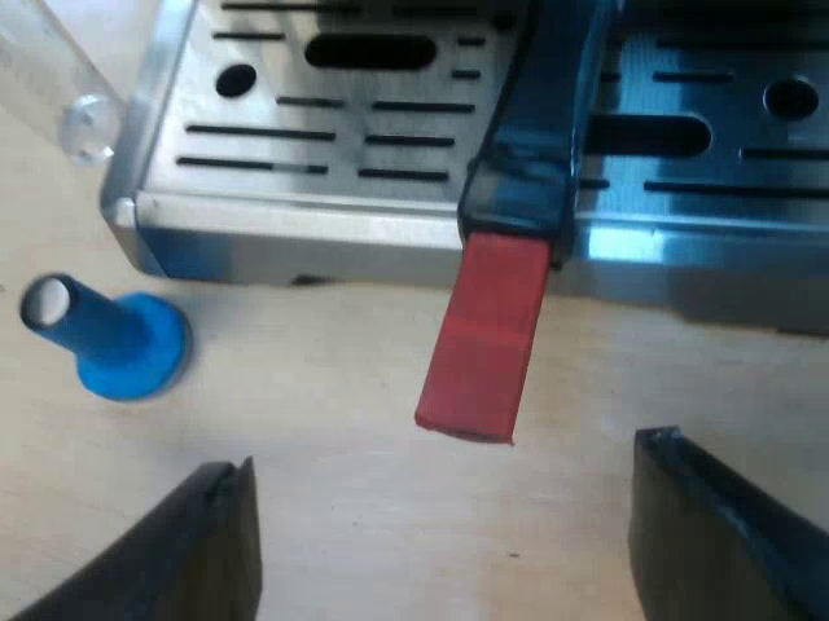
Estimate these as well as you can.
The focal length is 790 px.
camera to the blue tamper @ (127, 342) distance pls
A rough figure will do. 34 centimeters.
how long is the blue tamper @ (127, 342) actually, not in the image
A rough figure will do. 7 centimeters.
